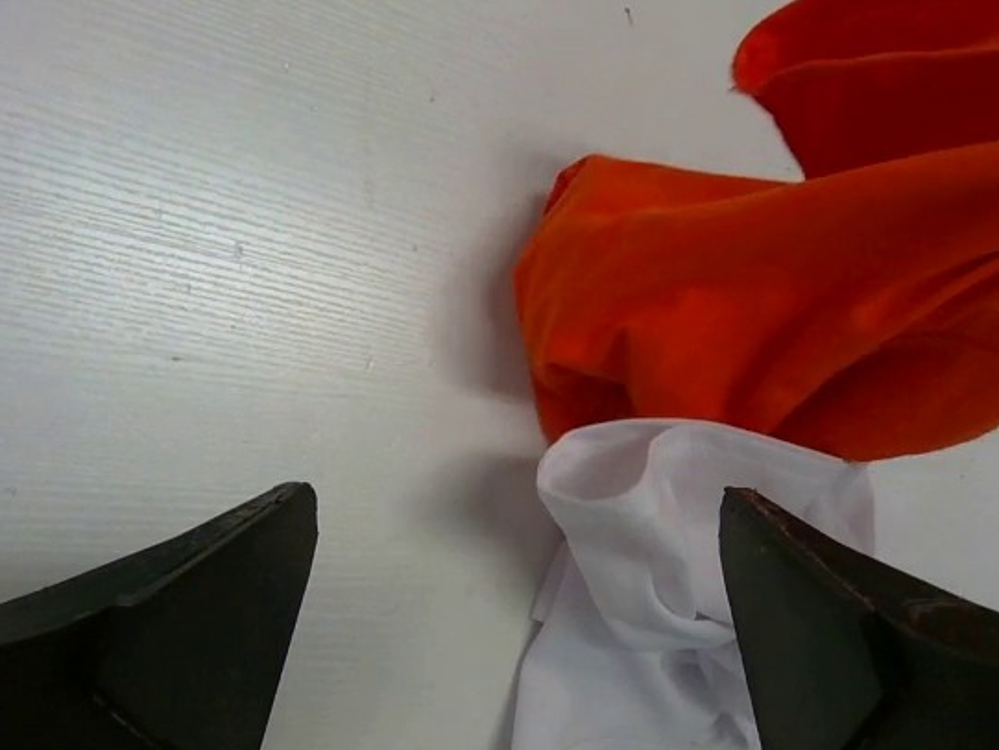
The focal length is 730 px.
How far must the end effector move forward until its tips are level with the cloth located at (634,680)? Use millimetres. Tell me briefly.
The cloth located at (634,680) is 48 mm ahead.

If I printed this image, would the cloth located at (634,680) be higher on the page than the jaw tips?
No.

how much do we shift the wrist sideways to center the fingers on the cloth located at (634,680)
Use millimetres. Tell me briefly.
Best guess: 52 mm right.

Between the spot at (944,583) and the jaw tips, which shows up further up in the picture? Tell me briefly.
In the picture, the jaw tips appear further up.

